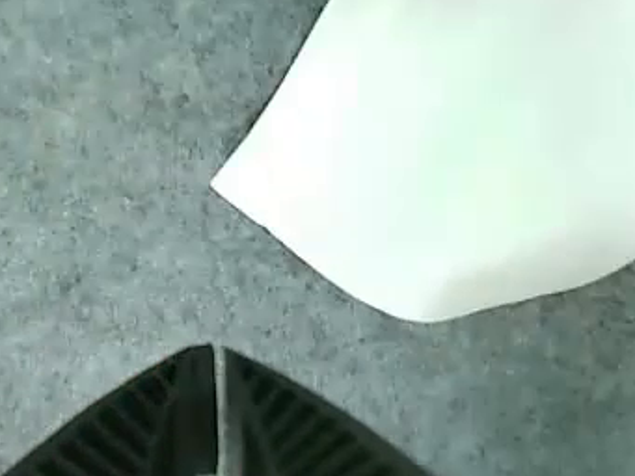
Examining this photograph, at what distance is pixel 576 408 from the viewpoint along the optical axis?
0.235m

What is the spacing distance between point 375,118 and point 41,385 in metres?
0.114

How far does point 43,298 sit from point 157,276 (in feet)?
0.100

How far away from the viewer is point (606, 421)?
0.236m

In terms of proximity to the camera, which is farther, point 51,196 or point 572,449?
point 572,449

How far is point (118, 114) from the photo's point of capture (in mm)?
203

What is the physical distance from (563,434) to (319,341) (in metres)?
0.073

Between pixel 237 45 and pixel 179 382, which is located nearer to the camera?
pixel 179 382

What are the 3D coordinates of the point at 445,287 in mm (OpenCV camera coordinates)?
(32, 12, 215)

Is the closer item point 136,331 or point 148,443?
point 148,443

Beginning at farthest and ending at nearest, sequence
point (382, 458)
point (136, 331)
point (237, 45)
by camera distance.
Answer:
point (136, 331) > point (237, 45) > point (382, 458)

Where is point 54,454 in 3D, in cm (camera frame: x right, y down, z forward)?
(-3.2, 2.7, 10.3)

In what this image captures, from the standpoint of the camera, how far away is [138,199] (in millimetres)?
210

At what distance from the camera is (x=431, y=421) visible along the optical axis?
0.234m

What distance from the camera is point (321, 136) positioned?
0.206 metres

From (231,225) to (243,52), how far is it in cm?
4.4

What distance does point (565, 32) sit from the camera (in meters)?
0.202

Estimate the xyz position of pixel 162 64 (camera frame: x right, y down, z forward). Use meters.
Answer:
(-0.037, -0.042, 0.200)

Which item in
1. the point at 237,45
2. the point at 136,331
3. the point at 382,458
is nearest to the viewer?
the point at 382,458

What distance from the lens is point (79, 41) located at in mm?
197

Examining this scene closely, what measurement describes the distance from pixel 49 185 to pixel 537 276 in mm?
125

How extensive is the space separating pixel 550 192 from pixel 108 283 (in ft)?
0.372

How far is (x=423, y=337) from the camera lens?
0.226m
